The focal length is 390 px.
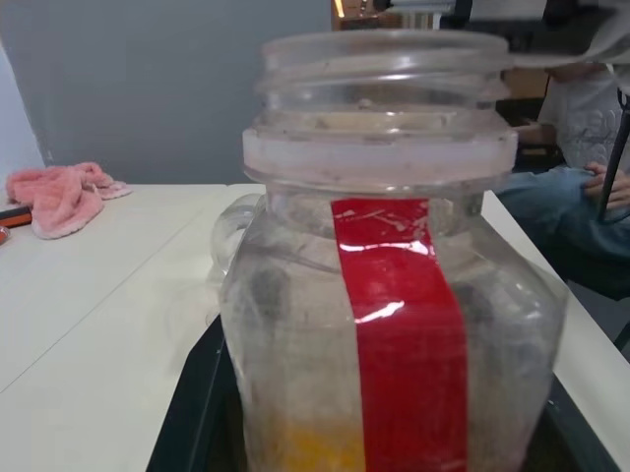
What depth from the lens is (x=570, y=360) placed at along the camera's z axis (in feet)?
0.858

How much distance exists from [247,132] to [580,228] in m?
1.048

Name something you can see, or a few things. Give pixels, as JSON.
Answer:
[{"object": "small clear plastic bottle", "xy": [394, 305]}]

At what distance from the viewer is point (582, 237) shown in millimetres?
910

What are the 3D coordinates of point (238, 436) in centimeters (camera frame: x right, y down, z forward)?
(-1.3, 3.3, 6.3)

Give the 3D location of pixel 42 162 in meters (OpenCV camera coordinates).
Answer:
(-0.554, -0.148, 0.764)

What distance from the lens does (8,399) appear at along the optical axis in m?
0.250

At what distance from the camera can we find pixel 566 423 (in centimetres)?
6.1

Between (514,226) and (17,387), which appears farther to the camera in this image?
(514,226)

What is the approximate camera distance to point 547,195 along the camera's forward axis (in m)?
0.956

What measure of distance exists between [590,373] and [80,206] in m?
0.618

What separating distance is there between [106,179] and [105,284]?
0.349m

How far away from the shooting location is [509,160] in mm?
72

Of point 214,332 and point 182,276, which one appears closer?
point 214,332

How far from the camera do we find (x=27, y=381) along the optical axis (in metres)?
0.263

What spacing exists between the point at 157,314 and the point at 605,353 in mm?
338

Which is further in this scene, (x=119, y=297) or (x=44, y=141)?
(x=44, y=141)

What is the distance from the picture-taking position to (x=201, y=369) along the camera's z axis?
65 mm
